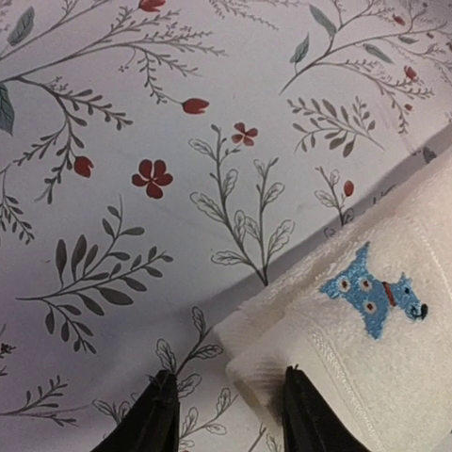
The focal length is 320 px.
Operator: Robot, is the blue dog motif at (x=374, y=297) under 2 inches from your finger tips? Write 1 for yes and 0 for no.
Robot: 0
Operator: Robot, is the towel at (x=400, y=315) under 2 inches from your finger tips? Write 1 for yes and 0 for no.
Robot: 0
